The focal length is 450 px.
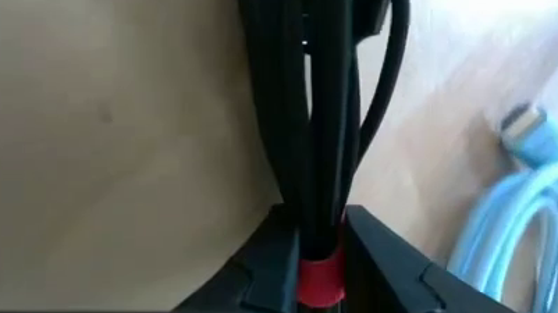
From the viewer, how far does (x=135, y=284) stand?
9.0cm

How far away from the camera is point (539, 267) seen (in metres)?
0.266

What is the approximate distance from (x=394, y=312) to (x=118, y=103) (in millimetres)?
58

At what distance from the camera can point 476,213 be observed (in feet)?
0.645

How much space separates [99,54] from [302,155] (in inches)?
1.74

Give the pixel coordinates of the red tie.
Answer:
[319, 284]

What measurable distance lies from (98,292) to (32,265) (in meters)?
0.014

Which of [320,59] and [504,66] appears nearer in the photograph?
[320,59]

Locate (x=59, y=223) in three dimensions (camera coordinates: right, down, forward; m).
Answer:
(-0.039, 0.012, 0.079)

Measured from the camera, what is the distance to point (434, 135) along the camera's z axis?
0.174 metres

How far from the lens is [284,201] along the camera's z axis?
0.099 m

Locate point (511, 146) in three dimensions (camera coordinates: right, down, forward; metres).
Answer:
(0.107, -0.005, 0.208)

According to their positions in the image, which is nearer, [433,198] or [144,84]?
[144,84]

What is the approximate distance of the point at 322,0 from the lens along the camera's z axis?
0.091 metres

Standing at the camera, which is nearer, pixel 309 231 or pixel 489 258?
pixel 309 231

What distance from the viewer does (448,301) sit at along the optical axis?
6.3 cm

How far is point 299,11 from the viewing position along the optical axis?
0.092 m

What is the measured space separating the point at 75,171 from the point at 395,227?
0.122 meters
